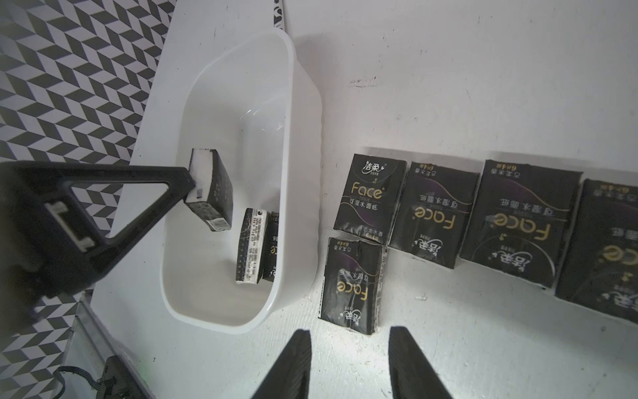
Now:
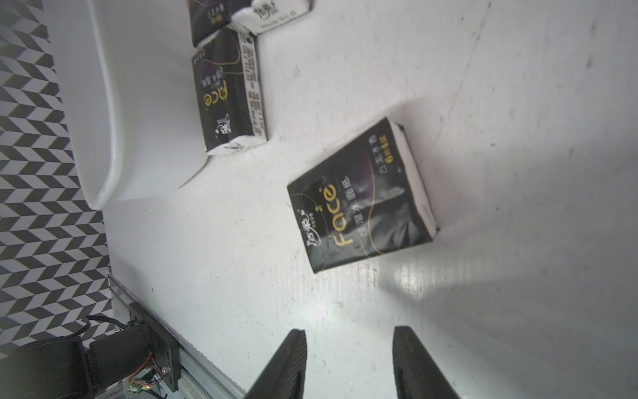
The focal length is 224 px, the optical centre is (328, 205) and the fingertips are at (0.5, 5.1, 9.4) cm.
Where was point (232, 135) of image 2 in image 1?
[358, 328]
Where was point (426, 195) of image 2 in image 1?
out of view
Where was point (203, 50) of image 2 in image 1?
[348, 244]
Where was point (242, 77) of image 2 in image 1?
[377, 285]
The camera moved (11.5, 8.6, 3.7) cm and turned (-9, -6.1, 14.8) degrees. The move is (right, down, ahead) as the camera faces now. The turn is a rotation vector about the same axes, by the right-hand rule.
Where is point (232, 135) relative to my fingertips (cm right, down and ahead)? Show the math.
In image 1: (358, 328)
Lens distortion: small
Without the rotation = (358, 328) rotated by (9, 6.1, -14.8) degrees = (405, 274)
Disparity in x = 405 - 232 = 173 px
Pixels from centre = 405 - 328 = 77 px
Depth = (focal length × move right - pixels from centre × move ahead) / disparity = (224 × 11.5 - 77 × 3.7) / 173 = (2576 - 284.9) / 173 = 2291.1 / 173 = 13.2 cm
Right of the camera ≈ -5.8 cm
Down from the camera ≈ -3.9 cm
Offset = (right, down, depth) - fingertips = (-5.8, -3.9, 13.2) - (0.5, 5.1, 9.4) = (-6.3, -9.0, 3.8) cm
Between the fingers? no
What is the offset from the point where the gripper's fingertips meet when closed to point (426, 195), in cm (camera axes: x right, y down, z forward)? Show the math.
In image 1: out of view, so can't triangulate
Estimated depth ≈ 9.3 cm
Right of the camera = (x - centre x) × depth / focal length = (426 - 328) × 9.3 / 224 = 4.1 cm
Down from the camera = (y - centre y) × depth / focal length = (195 - 205) × 9.3 / 224 = -0.4 cm
Offset = (right, down, depth) - fingertips = (4.1, -0.4, 9.3) - (0.5, 5.1, 9.4) = (3.6, -5.5, -0.1) cm
Between the fingers? no
